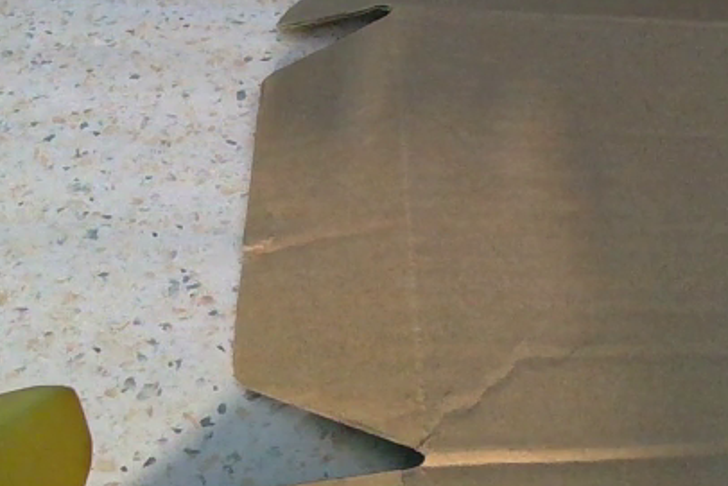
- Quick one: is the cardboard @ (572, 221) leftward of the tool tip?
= No
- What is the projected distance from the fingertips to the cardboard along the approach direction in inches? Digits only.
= 4.8
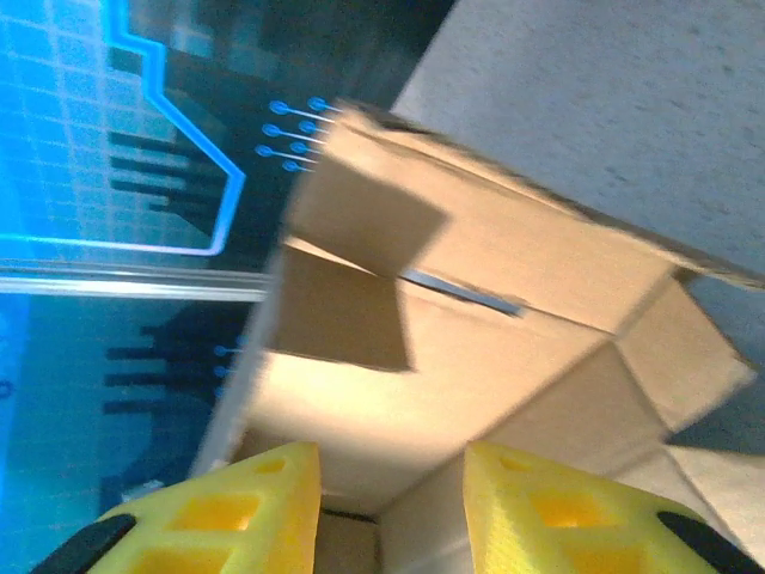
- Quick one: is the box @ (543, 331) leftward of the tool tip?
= No
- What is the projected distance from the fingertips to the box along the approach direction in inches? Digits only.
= 4.6
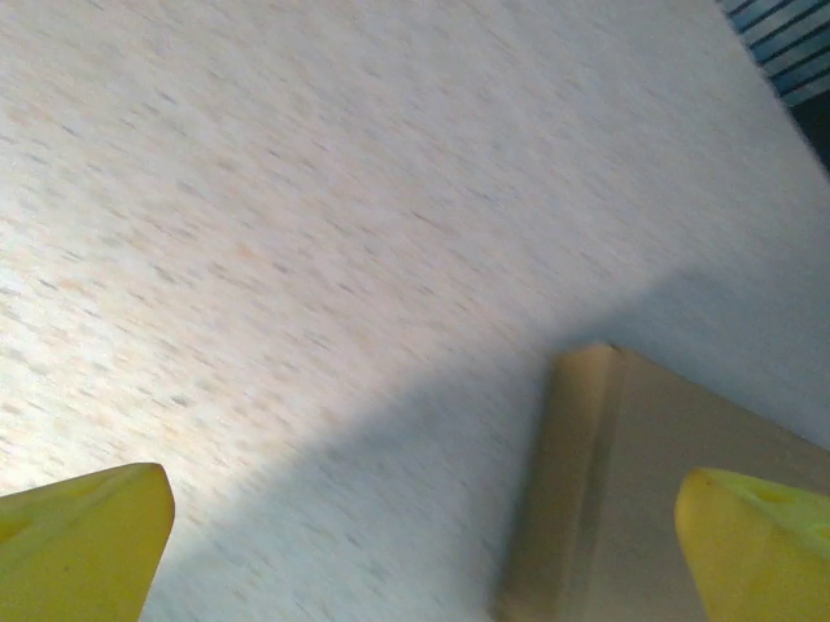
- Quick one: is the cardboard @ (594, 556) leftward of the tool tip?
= No
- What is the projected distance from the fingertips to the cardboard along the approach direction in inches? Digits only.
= 4.0
